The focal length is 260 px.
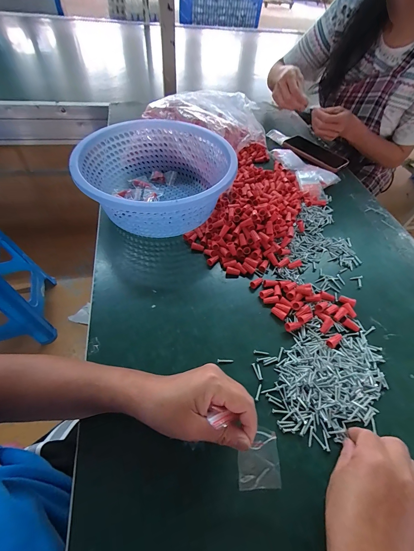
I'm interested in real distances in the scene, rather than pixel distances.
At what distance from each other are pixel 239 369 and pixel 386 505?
172mm

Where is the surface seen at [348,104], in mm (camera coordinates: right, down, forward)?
(414, -503, 752)

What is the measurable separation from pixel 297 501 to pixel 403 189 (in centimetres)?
251.2

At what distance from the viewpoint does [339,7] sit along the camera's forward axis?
65.4 centimetres

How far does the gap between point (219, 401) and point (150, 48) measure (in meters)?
2.607

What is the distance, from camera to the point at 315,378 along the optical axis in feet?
1.033

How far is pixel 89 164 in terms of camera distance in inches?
18.60

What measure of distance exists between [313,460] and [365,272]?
30.5cm

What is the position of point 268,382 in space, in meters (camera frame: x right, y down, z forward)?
(0.076, 0.133, 0.317)

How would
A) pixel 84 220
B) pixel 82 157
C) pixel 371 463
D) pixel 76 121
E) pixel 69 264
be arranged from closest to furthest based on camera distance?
pixel 371 463 < pixel 82 157 < pixel 76 121 < pixel 69 264 < pixel 84 220

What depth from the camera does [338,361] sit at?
0.331 m

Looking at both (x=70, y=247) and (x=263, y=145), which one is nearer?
(x=263, y=145)

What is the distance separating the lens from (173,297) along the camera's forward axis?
39.2cm

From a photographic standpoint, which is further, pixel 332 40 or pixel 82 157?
pixel 332 40

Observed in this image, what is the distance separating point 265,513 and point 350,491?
92 mm

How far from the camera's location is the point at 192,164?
1.843 ft

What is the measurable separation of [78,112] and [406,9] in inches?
39.89

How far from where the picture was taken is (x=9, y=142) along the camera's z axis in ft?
3.356

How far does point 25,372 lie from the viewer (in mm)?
269

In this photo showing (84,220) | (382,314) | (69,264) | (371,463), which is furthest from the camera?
(84,220)

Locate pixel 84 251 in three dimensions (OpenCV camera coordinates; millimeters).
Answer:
(-729, -145, 1528)

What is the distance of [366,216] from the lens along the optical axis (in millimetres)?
535

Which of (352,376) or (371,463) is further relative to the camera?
(352,376)
